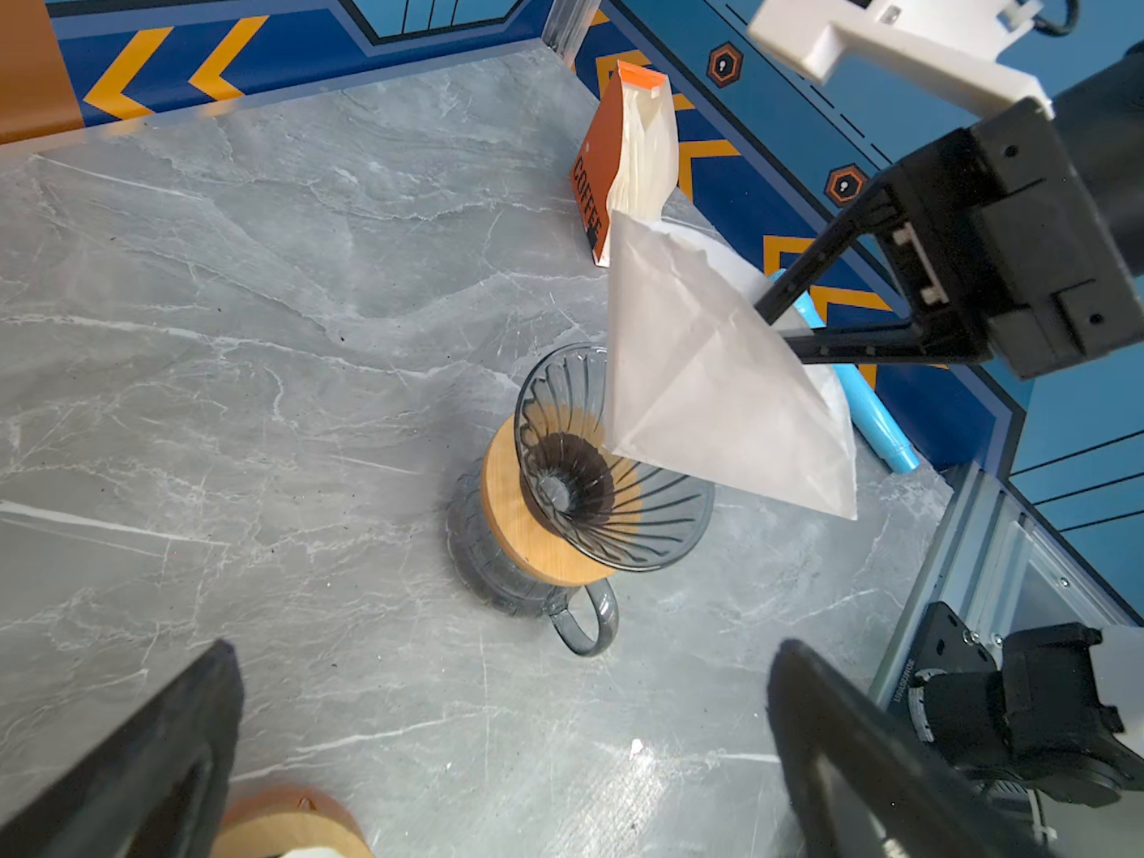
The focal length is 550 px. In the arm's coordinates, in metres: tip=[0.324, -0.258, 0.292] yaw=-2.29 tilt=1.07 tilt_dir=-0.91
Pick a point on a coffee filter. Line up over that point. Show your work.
Coffee filter: at (720, 390)
Where the gripper would land: (342, 721)
Offset right in the image ≈ 0.101 m
Offset up in the image ≈ 0.095 m
Image right, in the arm's axes = (cos(yaw), sin(yaw)) = (cos(-2.29), sin(-2.29)) = (-0.659, -0.752)
Image up, in the arm's axes = (-sin(yaw), cos(yaw)) = (0.752, -0.659)
Move = offset right × image right + offset up × image up = 0.101 × (-0.659, -0.752) + 0.095 × (0.752, -0.659) = (0.005, -0.139) m
New position = tip + move = (0.324, -0.258) + (0.005, -0.139) = (0.329, -0.397) m
Length of the move = √(0.005² + (-0.139)²) = 0.139 m
Already lined up (within 0.02 m)? 0.139 ≥ 0.02, so no
